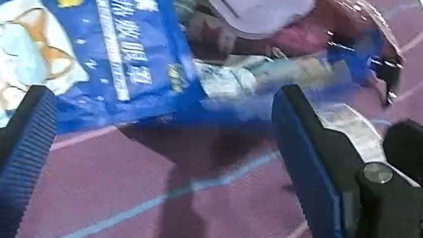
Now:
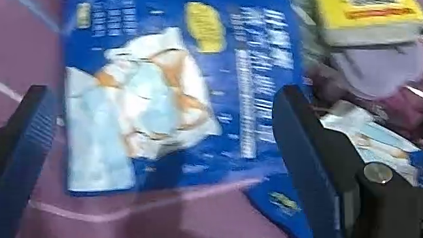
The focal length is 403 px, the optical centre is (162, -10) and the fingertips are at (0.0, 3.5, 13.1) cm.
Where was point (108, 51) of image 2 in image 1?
out of view
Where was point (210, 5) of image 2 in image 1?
out of view
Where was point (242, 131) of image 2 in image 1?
[113, 74]
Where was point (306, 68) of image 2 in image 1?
[181, 16]
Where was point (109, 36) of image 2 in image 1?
out of view
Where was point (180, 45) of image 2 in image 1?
[40, 4]
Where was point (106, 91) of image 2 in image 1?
out of view
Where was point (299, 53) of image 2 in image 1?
[168, 0]
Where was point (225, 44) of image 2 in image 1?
out of view
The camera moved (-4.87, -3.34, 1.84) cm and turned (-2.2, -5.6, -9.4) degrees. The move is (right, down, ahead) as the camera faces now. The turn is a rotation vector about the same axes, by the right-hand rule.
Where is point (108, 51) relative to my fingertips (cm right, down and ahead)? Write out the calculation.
In image 1: out of view, so can't triangulate
Depth ≈ 17.4 cm
Right of the camera = (x - centre x) × depth / focal length = (108 - 162) × 17.4 / 403 = -2.3 cm
Down from the camera = (y - centre y) × depth / focal length = (51 - (-10)) × 17.4 / 403 = 2.6 cm
Offset = (right, down, depth) - fingertips = (-2.3, 2.6, 17.4) - (0.0, 3.5, 13.1) = (-2.3, -0.9, 4.3) cm
Would the fingertips close on that exact spot? no
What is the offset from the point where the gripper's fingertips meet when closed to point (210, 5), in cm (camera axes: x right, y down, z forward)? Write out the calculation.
In image 1: out of view, so can't triangulate
Depth ≈ 19.4 cm
Right of the camera = (x - centre x) × depth / focal length = (210 - 162) × 19.4 / 403 = 2.3 cm
Down from the camera = (y - centre y) × depth / focal length = (5 - (-10)) × 19.4 / 403 = 0.7 cm
Offset = (right, down, depth) - fingertips = (2.3, 0.7, 19.4) - (0.0, 3.5, 13.1) = (2.3, -2.8, 6.3) cm
Would the fingertips close on that exact spot? no
